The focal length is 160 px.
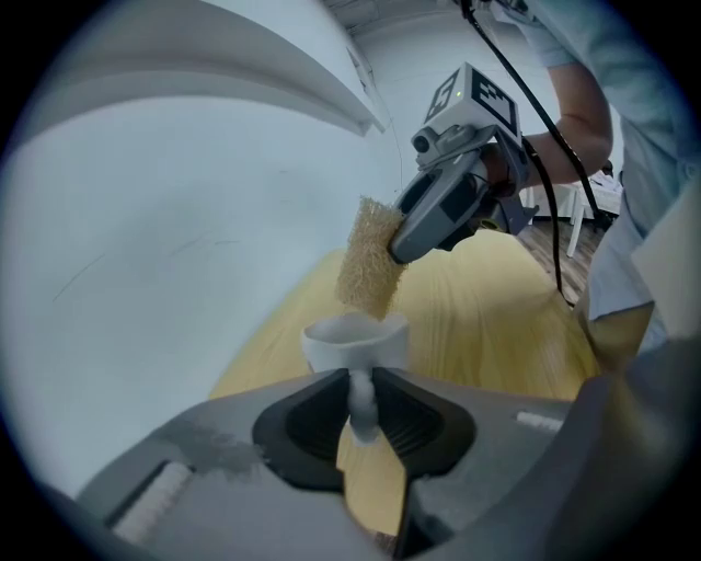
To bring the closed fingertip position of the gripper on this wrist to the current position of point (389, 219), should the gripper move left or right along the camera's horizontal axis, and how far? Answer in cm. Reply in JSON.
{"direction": "right", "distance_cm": 2.0}

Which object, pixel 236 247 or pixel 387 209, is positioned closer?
pixel 387 209

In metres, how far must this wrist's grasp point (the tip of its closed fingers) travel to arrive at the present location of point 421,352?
0.128

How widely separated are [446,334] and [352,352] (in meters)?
0.162

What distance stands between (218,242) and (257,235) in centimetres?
10.7

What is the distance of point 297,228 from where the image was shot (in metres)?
0.511

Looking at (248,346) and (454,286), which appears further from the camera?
(248,346)

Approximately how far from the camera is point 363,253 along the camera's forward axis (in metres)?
0.125

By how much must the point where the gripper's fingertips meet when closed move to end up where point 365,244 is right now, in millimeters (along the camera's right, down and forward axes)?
(2, -81, 12)

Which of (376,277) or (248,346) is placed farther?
(248,346)

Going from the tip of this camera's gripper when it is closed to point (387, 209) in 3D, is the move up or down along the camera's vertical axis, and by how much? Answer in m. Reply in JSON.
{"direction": "up", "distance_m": 0.107}

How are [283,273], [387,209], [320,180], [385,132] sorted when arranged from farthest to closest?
[385,132] → [320,180] → [283,273] → [387,209]

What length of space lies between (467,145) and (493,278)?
0.836 ft

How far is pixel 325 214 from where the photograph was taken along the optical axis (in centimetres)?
66.2

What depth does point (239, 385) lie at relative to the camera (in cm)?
23.5

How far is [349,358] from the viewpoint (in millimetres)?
111

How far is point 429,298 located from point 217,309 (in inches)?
16.13

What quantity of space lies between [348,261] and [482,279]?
0.897 ft

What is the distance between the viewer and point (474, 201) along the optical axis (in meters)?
0.099

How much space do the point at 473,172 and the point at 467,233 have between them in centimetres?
7.2

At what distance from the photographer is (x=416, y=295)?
29.1cm

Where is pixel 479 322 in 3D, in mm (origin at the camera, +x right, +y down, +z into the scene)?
(179, 57, 198)

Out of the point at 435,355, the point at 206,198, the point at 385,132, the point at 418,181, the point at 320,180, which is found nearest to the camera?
the point at 418,181

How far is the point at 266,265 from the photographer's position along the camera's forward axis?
40.2 cm

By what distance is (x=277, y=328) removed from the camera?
34.1 cm

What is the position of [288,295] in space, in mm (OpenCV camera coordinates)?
(-179, 37, 451)

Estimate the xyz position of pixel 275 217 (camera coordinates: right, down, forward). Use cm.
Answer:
(-21.7, -18.4, 42.8)
